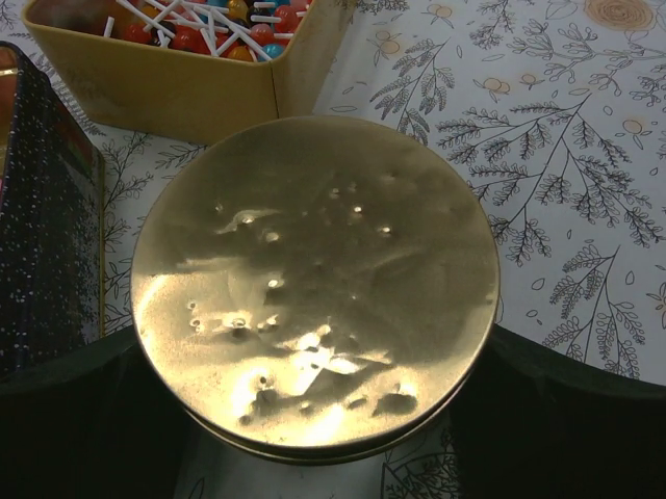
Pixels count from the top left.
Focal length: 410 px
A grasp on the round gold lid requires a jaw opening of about 7.8 cm.
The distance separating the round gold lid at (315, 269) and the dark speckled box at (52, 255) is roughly 9.3 cm.
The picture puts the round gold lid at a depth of 8.8 cm.
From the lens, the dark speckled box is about 12.7 cm away.
